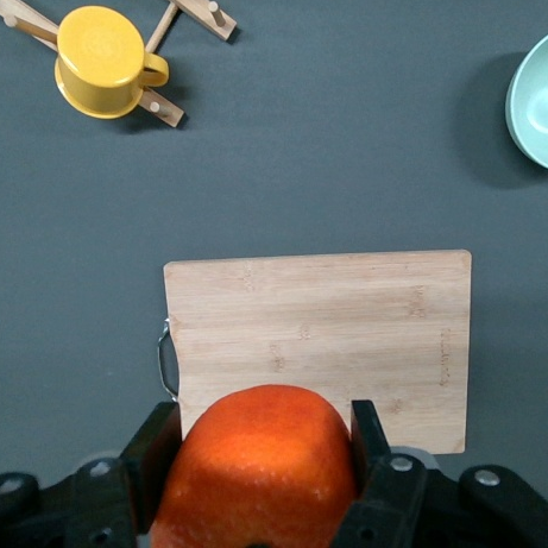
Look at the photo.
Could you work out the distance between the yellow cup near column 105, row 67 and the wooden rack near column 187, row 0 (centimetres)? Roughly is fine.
12
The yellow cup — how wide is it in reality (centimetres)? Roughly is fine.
9
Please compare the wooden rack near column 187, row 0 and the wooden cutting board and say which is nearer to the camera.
wooden rack
